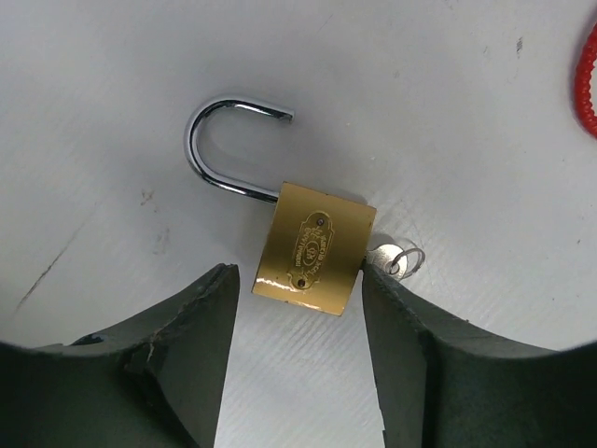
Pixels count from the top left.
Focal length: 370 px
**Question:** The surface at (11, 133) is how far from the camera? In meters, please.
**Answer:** ~0.148 m

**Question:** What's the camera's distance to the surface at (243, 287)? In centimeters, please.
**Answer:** ~16.3 cm

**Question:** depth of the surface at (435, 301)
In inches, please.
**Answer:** ~6.6 in

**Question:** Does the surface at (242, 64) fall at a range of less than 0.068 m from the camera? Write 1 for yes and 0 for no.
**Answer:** 0

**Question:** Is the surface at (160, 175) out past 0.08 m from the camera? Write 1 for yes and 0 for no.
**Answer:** 1

